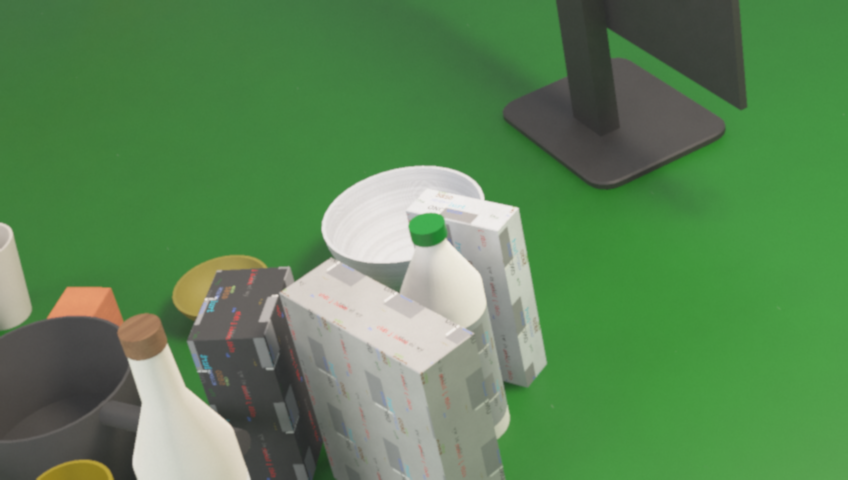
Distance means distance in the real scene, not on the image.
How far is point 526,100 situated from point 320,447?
56.4cm

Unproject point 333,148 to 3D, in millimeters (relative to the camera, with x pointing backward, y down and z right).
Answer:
(-1821, -104, -103)

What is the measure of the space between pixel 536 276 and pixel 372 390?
1.219 feet

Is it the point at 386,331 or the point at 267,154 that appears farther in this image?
the point at 267,154

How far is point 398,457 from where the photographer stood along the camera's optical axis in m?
1.256

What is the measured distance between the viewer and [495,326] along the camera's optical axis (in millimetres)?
1402

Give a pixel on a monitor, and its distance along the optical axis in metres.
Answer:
(641,102), 1.761 metres

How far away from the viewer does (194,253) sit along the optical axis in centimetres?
170.0

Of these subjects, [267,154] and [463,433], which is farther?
[267,154]

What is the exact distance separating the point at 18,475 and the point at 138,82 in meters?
0.780

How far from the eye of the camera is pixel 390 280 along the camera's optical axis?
1.521 meters

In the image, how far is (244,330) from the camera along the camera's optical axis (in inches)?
50.85

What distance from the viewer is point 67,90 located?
81.02 inches

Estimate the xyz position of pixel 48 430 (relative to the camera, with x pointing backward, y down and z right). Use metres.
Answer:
(-1.497, 0.178, -0.351)

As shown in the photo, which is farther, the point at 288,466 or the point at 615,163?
the point at 615,163

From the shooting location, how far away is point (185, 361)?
1551 millimetres

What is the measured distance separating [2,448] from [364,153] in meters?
0.598

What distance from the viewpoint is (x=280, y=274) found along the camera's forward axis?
4.415 ft
